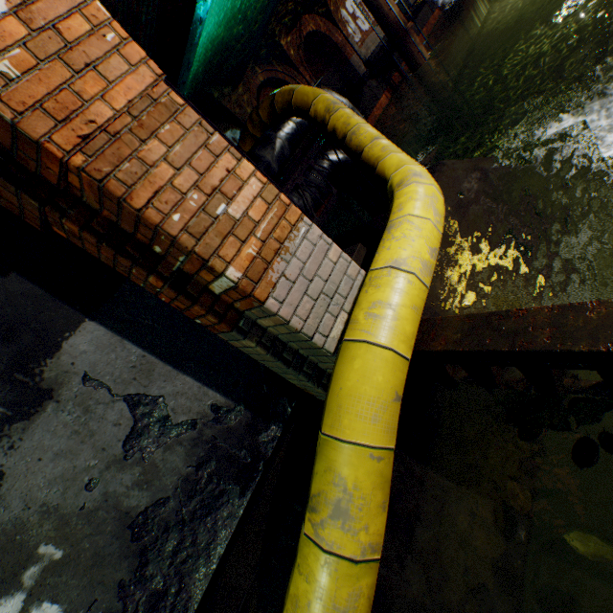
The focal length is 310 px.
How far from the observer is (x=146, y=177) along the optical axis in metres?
1.48

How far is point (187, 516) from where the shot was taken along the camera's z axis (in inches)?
79.4

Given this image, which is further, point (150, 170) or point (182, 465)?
point (182, 465)

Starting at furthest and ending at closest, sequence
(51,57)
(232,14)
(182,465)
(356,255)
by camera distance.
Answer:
(232,14) → (356,255) → (182,465) → (51,57)

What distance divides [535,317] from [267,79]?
1772cm

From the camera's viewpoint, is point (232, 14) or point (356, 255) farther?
point (232, 14)

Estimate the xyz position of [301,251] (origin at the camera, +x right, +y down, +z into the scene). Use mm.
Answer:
(-33, -342, 1904)

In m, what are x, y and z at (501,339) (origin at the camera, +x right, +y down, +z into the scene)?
(0.93, 0.16, 1.47)

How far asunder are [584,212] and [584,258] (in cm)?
61

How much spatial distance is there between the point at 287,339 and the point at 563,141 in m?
3.17

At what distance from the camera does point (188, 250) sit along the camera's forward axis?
155cm

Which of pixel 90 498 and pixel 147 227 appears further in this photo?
pixel 90 498

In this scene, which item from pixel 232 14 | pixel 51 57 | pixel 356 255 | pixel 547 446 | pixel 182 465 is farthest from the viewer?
pixel 232 14

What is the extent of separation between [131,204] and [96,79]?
0.56m

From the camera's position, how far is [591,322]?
4.02ft

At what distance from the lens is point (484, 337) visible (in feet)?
5.07

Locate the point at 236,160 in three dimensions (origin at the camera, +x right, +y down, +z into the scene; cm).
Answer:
(-40, -83, 174)

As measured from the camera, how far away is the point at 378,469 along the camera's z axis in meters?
1.49

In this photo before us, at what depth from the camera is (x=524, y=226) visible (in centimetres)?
258

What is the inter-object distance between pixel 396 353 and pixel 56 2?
2.19 metres

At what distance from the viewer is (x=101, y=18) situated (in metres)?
1.39

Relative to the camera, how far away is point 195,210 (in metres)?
1.58

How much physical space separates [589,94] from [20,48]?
16011 millimetres
